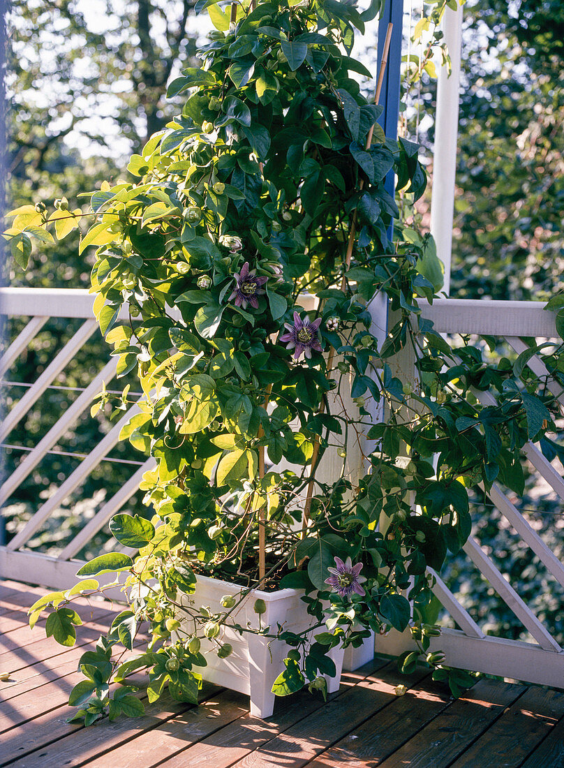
> Give your best guess for how wide the white planter box at (251, 646) is. Measure in meters.
approximately 0.41 m
> what's the real distance the white planter box at (251, 646) to the planter box leg at (263, 673)
Measure in meters.
approximately 0.07 m
> Which of the white planter box at (251, 646) and the white porch post at (447, 145) is at the front, depth-wise?
the white planter box
